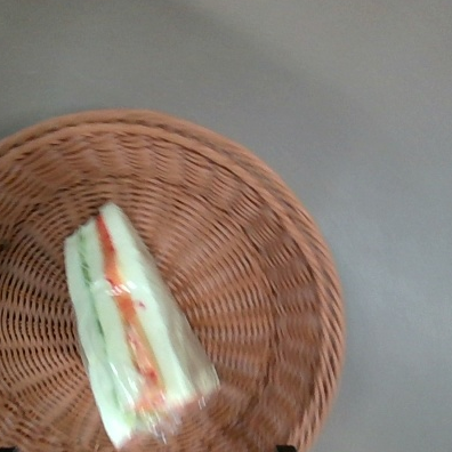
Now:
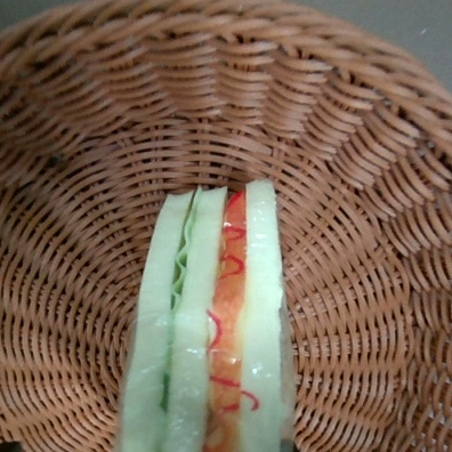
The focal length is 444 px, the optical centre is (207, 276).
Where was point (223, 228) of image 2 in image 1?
[98, 237]
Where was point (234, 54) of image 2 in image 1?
[66, 147]
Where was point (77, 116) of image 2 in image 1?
[2, 215]
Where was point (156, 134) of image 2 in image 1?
[52, 205]
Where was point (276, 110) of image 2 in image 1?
[109, 163]
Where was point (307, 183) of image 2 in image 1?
[151, 194]
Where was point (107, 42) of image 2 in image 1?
out of view
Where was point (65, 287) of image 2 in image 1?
[39, 316]
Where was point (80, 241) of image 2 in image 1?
[36, 285]
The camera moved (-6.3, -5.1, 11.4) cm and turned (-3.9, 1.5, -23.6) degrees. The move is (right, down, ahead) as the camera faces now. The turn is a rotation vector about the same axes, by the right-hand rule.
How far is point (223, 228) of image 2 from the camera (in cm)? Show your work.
Same point in image 1: (98, 237)
Lens distortion: small
Without the rotation = (98, 237) rotated by (3.9, -1.5, 23.6) degrees = (116, 163)
Parallax in x = 116 - 223 = -107 px
Pixels from centre = 116 - 207 = -91 px
Depth = (focal length × move right - pixels from centre × move ahead) / parallax = (444 × (-6.3) - (-91) × 11.4) / (-107) = (-2797.2 - (-1037.4)) / (-107) = -1759.8 / (-107) = 16.4 cm
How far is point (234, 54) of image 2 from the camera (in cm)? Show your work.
Same point in image 1: (66, 147)
Lens distortion: small
Without the rotation = (66, 147) rotated by (3.9, -1.5, 23.6) degrees = (122, 63)
Parallax in x = 122 - 234 = -112 px
Pixels from centre = 122 - 207 = -85 px
Depth = (focal length × move right - pixels from centre × move ahead) / parallax = (444 × (-6.3) - (-85) × 11.4) / (-112) = (-2797.2 - (-969)) / (-112) = -1828.2 / (-112) = 16.3 cm
